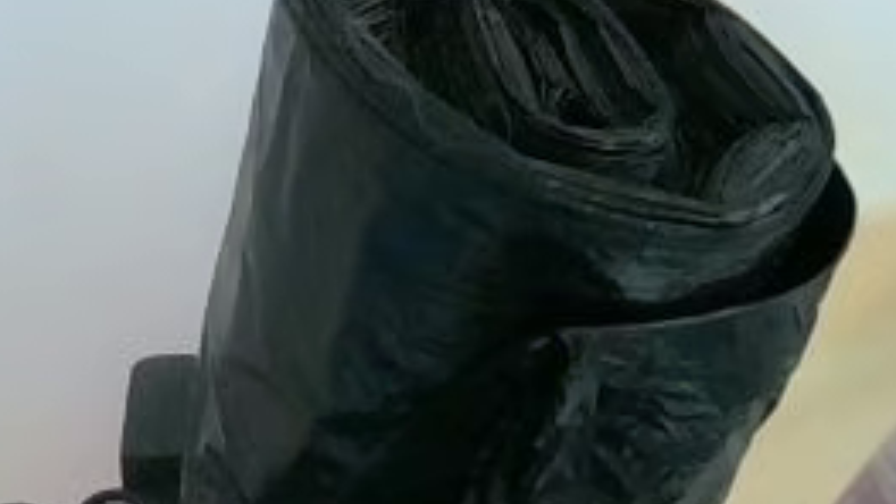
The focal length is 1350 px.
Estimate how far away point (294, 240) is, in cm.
10.5
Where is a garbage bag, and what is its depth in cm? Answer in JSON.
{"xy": [543, 209], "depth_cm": 9.1}
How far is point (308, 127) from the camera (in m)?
0.100
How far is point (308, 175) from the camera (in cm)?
10.1
